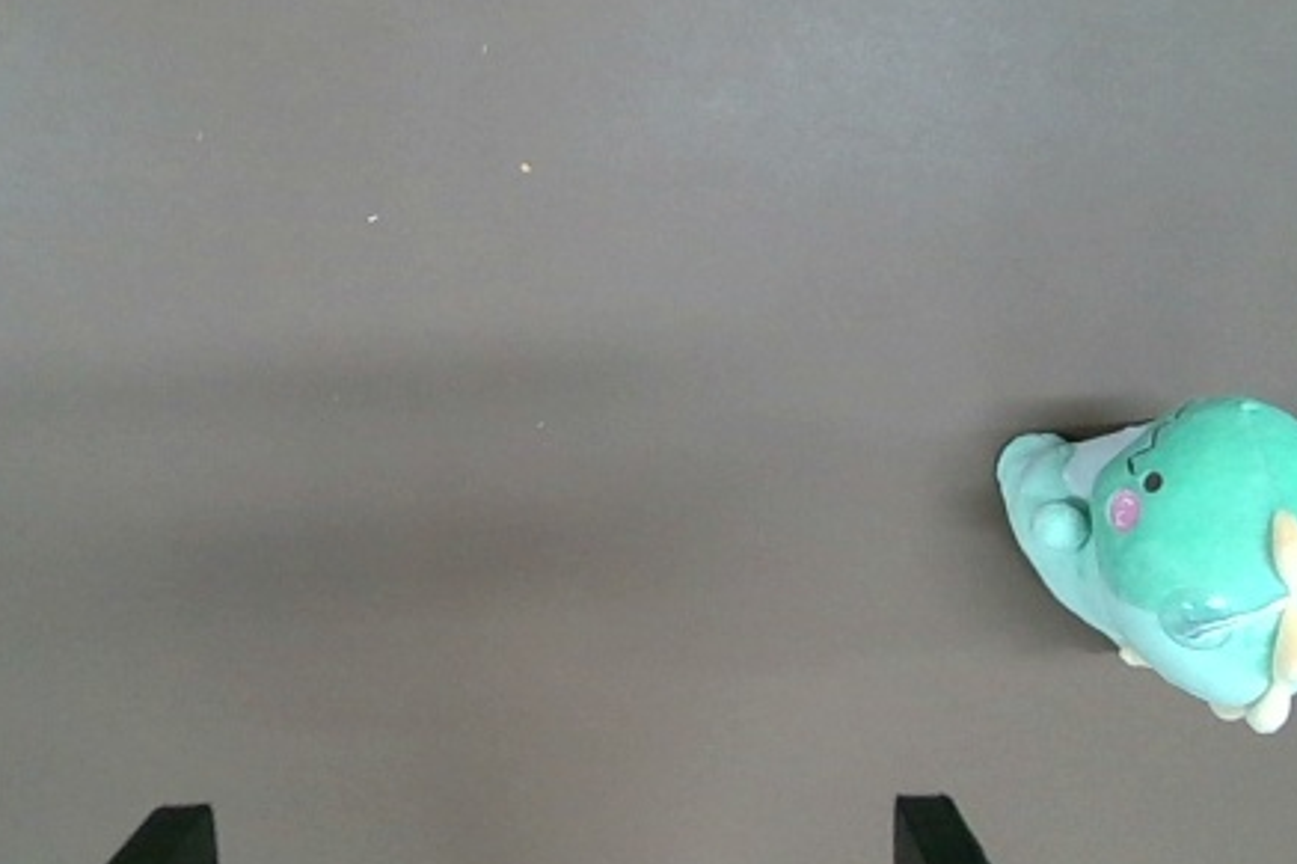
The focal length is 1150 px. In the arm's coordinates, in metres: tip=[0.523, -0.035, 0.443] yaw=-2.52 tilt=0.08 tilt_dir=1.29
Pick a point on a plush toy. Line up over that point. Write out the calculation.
Plush toy: at (1203, 532)
Going straight down, the gripper lands at: (660, 373)
Error right in the image: about 0.212 m
Error up in the image: about -0.037 m
Image right, in the arm's axes = (cos(yaw), sin(yaw)) = (cos(-2.52), sin(-2.52)) = (-0.813, -0.582)
Image up, in the arm's axes = (-sin(yaw), cos(yaw)) = (0.582, -0.813)
Move = error right * image right + error up * image up = 0.212 * (-0.813, -0.582) + (-0.037) * (0.582, -0.813) = (-0.194, -0.093) m
Goal = tip + move = (0.523, -0.035) + (-0.194, -0.093) = (0.329, -0.128) m
Distance to move = sqrt((-0.194)^2 + (-0.093)^2) = 0.215 m
Already lined up (within 0.02 m)? 0.215 >= 0.02, so no
